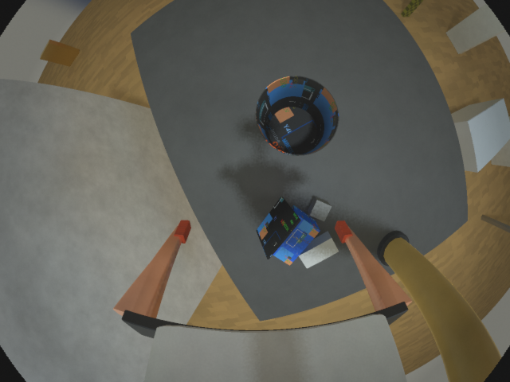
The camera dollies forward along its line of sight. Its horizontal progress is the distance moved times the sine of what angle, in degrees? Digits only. 14
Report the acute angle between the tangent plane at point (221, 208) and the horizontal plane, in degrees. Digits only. 0
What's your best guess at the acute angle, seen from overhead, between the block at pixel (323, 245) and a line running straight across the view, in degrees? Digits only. 34
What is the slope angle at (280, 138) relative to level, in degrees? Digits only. 0
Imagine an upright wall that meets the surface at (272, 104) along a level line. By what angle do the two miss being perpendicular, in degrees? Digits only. 89
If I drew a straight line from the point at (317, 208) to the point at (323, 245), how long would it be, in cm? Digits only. 7.8
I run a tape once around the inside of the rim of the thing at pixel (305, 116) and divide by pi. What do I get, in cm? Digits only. 10.2
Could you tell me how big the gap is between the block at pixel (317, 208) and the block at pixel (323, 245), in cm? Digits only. 3.8
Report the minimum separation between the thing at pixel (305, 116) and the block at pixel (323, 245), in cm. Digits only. 17.4
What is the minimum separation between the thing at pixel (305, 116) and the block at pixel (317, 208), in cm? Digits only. 9.0
